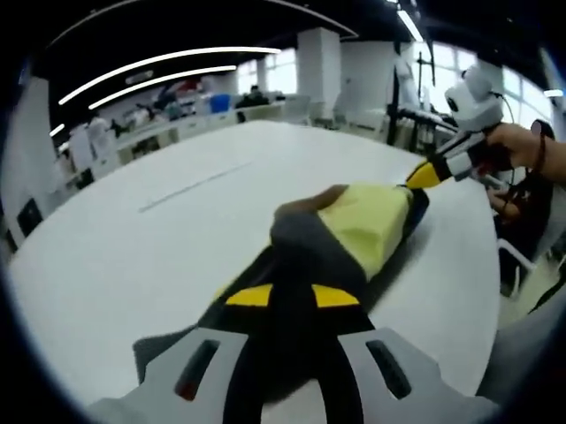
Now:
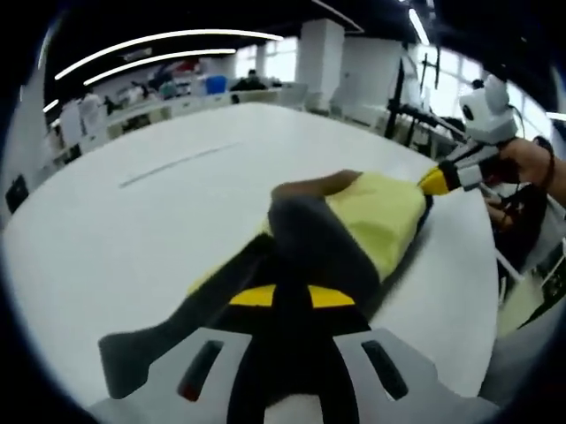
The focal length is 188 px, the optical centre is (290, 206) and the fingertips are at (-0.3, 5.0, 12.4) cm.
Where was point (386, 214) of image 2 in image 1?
[370, 218]
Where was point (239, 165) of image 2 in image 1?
[248, 187]
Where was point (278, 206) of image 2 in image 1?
[278, 223]
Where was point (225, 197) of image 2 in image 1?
[237, 217]
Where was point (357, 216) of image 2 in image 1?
[345, 224]
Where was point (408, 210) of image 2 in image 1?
[389, 213]
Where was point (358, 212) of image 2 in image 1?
[345, 220]
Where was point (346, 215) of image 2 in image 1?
[335, 225]
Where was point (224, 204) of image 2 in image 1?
[235, 224]
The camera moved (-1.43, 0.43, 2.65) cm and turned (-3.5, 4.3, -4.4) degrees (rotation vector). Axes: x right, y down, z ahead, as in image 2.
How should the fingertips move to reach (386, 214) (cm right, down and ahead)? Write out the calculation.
Same point in image 1: (370, 218)
Lens distortion: small
With the camera's turn undone = (370, 218) rotated by (3.5, -4.3, 4.4) degrees = (353, 212)
Parallax in x = 353 − 386 = -33 px
Pixels from centre = 353 − 290 = 63 px
Depth = (focal length × move right − pixels from centre × move ahead) / parallax = (188 × (-1.43) − 63 × 2.65) / (-33) = (-268.84 − 166.95) / (-33) = -435.79 / (-33) = 13.2 cm
Right of the camera ≈ 7.5 cm
Down from the camera ≈ 0.6 cm
From the fingertips = (right, down, depth) − fingertips = (7.5, 0.6, 13.2) − (-0.3, 5.0, 12.4) = (7.8, -4.4, 0.8) cm
Is that point where the fingertips would close? no
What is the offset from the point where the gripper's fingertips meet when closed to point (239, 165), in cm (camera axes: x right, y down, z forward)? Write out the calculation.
Same point in image 1: (248, 187)
Lens distortion: small
With the camera's turn undone = (248, 187) rotated by (3.5, -4.3, 4.4) degrees = (235, 171)
Parallax in y = 171 − 165 = 6 px, too small to triangulate
Estimated depth ≈ 30.8 cm
Right of the camera ≈ -8.7 cm
Down from the camera ≈ -7.0 cm
From the fingertips = (right, down, depth) − fingertips = (-8.7, -7.0, 30.8) − (-0.3, 5.0, 12.4) = (-8.4, -12.0, 18.4) cm
Is that point where the fingertips would close? no
